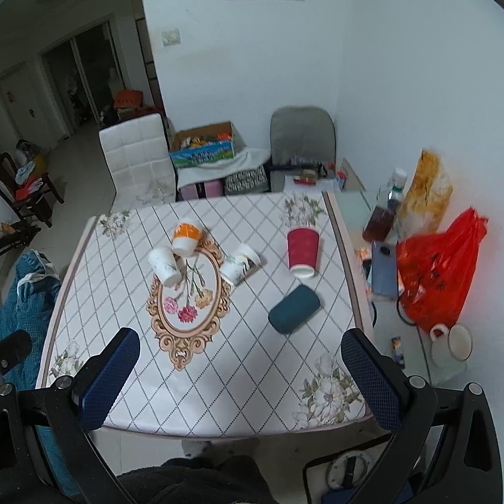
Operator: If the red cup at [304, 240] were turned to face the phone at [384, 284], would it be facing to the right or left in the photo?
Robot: right
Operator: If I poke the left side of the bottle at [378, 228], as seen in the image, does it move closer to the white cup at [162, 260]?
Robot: no
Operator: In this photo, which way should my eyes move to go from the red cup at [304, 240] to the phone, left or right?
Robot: right
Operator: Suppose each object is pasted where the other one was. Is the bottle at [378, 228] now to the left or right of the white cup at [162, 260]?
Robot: left
